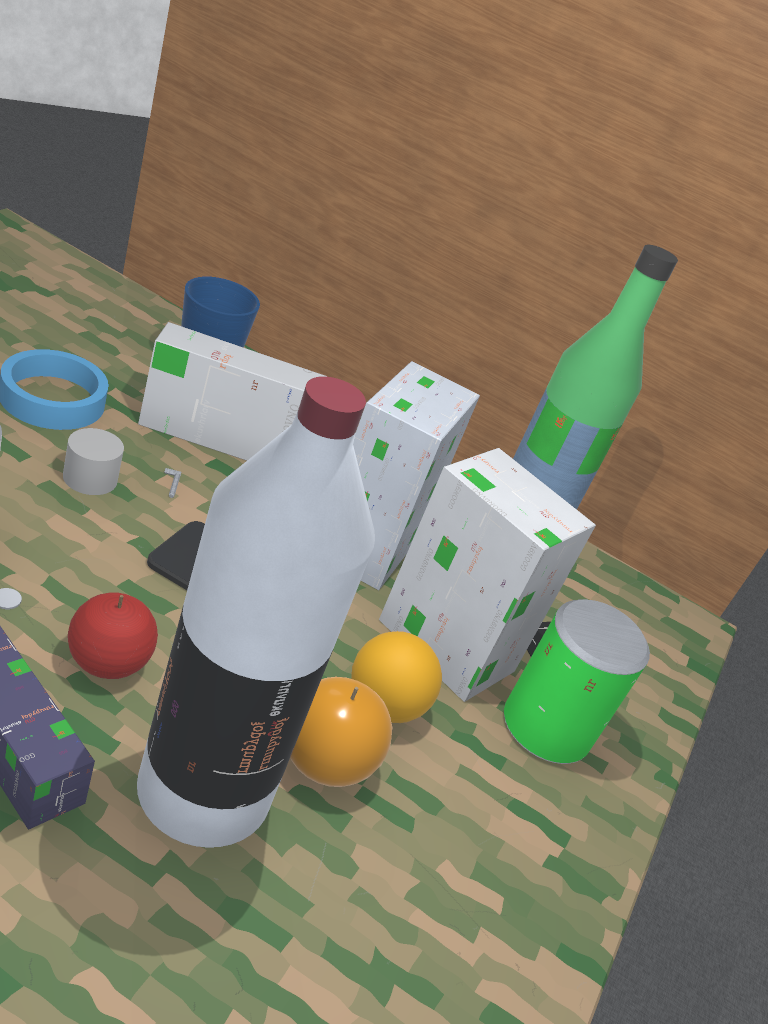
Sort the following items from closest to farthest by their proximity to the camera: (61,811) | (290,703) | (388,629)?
(290,703), (61,811), (388,629)

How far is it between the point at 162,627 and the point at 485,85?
2.420 feet

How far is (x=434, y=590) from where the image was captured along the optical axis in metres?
0.798

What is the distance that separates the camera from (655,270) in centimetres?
84.2

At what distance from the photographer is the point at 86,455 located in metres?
0.843

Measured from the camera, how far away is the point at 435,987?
614 millimetres

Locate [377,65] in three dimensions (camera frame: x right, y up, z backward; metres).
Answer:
(-0.008, 0.521, -1.203)

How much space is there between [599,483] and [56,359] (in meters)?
0.675

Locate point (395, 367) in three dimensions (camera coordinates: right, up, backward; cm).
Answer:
(1.5, 19.1, -136.4)

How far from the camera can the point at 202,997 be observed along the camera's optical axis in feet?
1.860

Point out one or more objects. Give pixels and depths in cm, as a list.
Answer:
- bottle (594, 387): 88.5 cm

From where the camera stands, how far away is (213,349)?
924 millimetres

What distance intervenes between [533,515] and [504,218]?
582 mm

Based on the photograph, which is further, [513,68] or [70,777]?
[513,68]

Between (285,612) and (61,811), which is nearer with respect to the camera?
(285,612)

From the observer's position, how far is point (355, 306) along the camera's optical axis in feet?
4.439

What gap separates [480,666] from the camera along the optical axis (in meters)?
0.785

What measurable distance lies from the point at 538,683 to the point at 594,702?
0.043 meters
